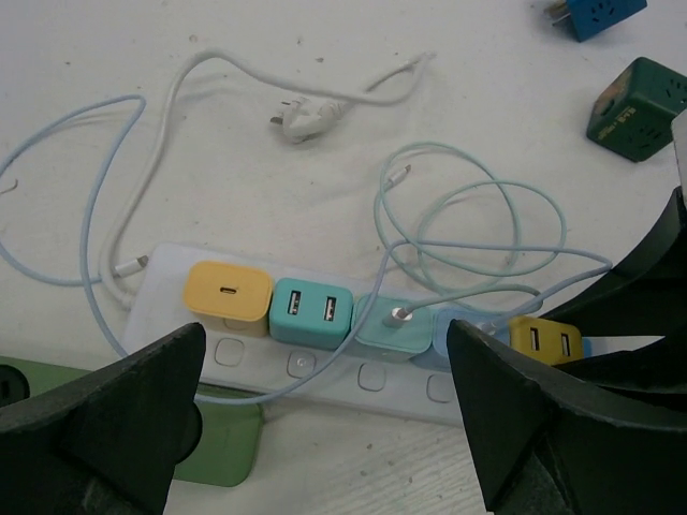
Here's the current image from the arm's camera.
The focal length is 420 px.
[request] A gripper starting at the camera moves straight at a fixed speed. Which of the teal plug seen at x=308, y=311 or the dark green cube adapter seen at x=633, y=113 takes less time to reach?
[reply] the teal plug
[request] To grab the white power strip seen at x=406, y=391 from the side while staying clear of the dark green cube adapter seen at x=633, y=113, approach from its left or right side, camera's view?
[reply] left
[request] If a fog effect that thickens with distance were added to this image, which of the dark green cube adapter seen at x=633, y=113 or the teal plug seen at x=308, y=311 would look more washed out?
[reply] the dark green cube adapter
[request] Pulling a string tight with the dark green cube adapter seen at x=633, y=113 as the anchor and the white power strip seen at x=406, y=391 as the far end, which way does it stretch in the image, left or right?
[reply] left
